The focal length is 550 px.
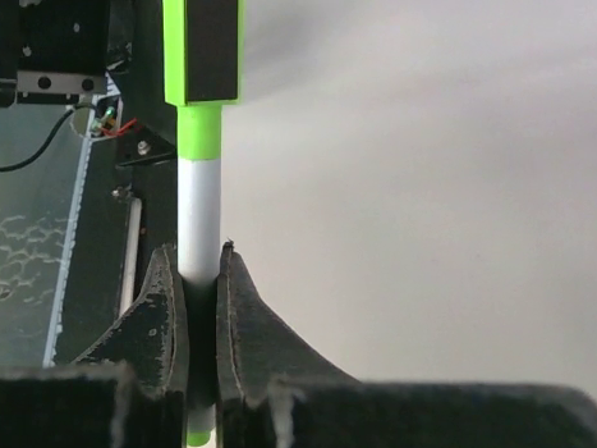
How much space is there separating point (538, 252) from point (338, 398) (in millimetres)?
429

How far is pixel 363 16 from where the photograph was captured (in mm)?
602

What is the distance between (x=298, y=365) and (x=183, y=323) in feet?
0.088

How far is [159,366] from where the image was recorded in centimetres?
7.5

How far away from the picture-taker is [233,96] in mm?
104

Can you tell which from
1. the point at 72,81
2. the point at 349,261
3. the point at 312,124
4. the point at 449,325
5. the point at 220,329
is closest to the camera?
the point at 220,329

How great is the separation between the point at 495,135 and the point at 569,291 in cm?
14.5

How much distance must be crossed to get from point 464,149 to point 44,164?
433mm

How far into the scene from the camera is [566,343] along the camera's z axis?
0.395 metres

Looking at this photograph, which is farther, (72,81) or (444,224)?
(444,224)

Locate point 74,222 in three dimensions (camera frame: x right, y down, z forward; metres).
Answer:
(-0.225, -0.001, 0.529)

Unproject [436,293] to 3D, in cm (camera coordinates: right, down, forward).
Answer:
(9.9, 5.1, 42.8)

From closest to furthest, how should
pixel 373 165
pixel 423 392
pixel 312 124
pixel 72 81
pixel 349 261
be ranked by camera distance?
pixel 423 392 → pixel 72 81 → pixel 349 261 → pixel 373 165 → pixel 312 124

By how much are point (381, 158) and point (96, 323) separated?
289 mm

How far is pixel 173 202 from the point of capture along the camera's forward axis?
521 mm

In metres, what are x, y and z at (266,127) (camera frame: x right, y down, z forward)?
(-0.033, -0.096, 0.548)

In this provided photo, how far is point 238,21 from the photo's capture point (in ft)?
0.331

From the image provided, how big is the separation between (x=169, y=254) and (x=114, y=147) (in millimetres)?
483

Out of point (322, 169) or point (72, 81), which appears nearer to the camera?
point (72, 81)

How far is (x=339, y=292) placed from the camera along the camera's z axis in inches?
17.45

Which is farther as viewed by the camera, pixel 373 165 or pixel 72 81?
pixel 373 165

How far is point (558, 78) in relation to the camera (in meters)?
0.508

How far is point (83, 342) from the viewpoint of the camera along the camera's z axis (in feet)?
1.499
